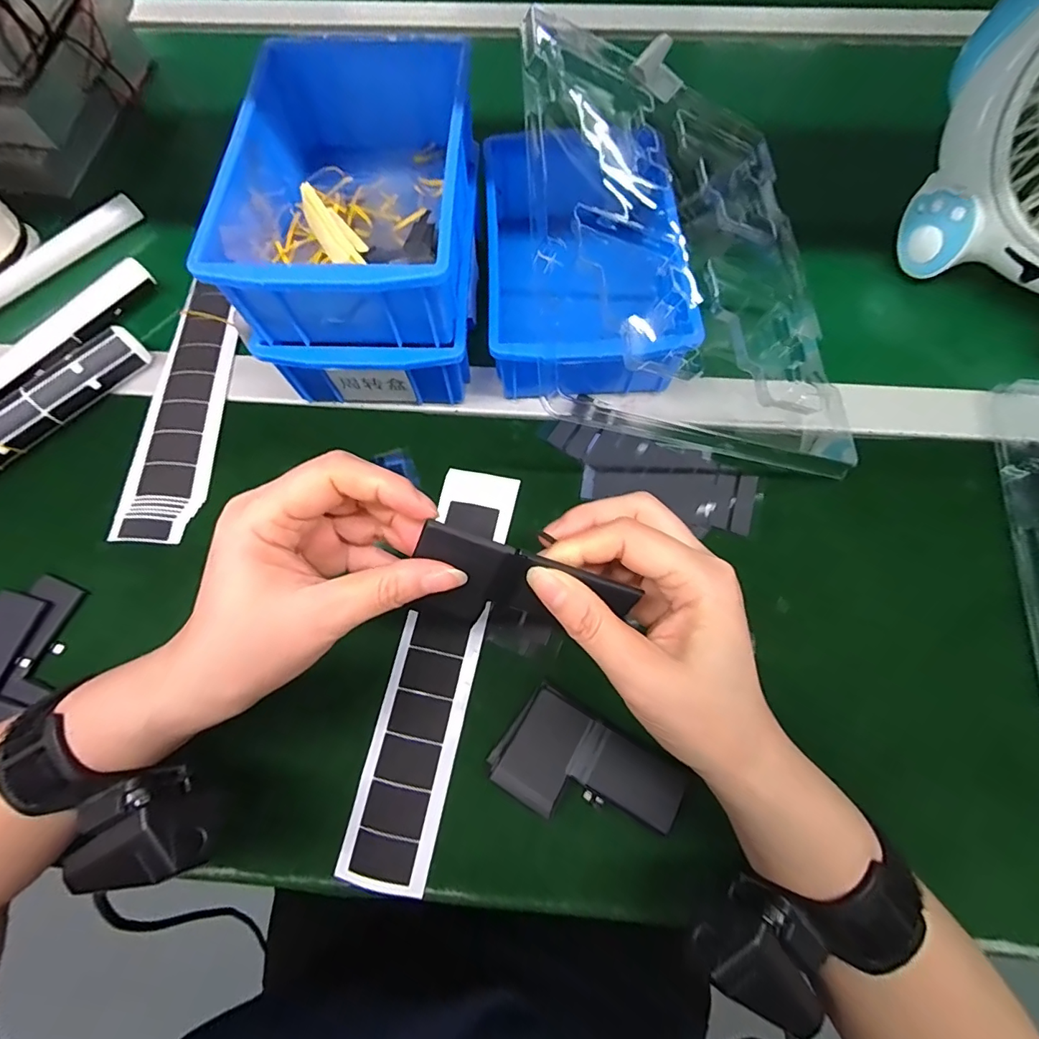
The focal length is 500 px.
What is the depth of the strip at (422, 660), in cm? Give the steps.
Opposite edges: (476, 472), (376, 891)
Real size ≈ 26.7 cm
Size in the image = √((476 − 376)² + (891 − 472)²) = 431 px
Depth = focal length × real size ÷ size in the image = 500 × 26.7 ÷ 431 = 31.0 cm
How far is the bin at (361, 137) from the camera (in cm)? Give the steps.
Opposite edges: (332, 37), (332, 346)
Real size ≈ 19.4 cm
Size in the image = 346 − 37 = 309 px
Depth = focal length × real size ÷ size in the image = 500 × 19.4 ÷ 309 = 31.4 cm
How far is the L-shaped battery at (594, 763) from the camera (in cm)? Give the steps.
Opposite edges: (509, 730), (671, 827)
Real size ≈ 10.7 cm
Size in the image = √((671 − 509)² + (827 − 730)²) = 189 px
Depth = focal length × real size ÷ size in the image = 500 × 10.7 ÷ 189 = 28.3 cm
